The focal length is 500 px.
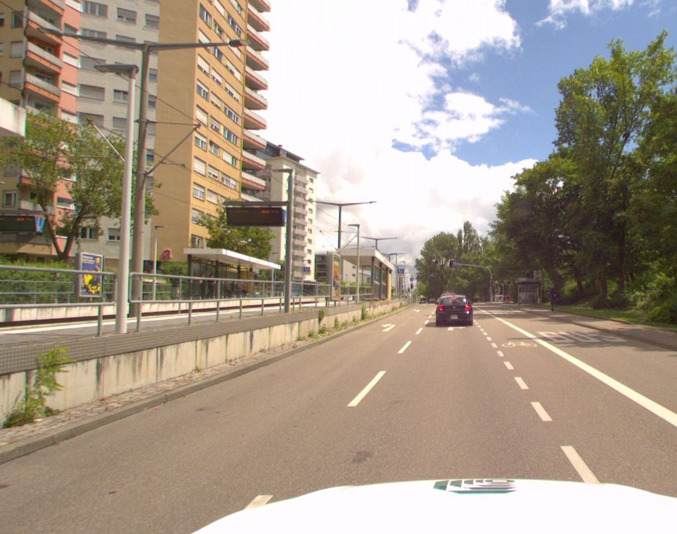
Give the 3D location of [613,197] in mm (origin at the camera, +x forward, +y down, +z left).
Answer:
(33232, -5222, -20235)

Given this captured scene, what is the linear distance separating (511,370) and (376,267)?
23258mm

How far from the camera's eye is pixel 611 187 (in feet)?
97.0

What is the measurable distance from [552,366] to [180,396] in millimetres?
6555

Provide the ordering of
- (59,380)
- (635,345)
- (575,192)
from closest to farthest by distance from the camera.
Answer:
1. (59,380)
2. (635,345)
3. (575,192)

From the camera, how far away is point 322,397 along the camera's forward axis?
7.58 metres

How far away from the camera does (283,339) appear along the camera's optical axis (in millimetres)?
14587

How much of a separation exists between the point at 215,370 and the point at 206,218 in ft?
154

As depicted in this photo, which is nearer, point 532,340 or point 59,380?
point 59,380

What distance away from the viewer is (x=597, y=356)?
10.3 m

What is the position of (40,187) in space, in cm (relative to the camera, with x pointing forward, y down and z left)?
(4597, -590, 2180)

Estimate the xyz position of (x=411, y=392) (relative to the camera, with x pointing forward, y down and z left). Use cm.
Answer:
(747, 189, -114)

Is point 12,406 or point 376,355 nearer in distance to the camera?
point 12,406

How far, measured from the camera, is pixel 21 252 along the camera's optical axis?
175 ft

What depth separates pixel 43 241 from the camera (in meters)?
54.2

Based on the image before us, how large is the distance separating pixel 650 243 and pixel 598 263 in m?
5.36

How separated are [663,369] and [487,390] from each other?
393 centimetres

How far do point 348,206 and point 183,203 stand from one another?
19.1 metres

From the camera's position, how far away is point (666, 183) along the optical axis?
14.6 meters

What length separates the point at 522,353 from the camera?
11359 millimetres

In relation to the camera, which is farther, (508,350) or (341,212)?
(341,212)

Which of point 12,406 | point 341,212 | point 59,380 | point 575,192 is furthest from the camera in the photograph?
point 341,212

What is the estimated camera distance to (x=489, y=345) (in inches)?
526
